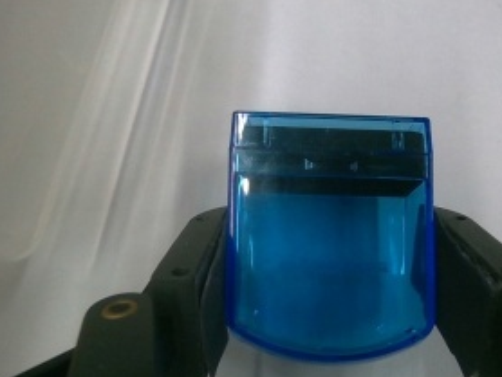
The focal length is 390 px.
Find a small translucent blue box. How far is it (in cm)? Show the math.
Position in the image: (329, 282)
Endpoints: (328, 361), (335, 116)
Span in pixels = √((335 − 328)² + (361 − 116)²) = 245 px
Actual span ≈ 5.0 cm
Depth = focal length × actual span / span in pixels = 390 × 5.0 / 245 = 8.0 cm
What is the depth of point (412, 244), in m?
0.082
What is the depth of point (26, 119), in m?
0.123
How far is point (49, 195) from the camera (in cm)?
11.7
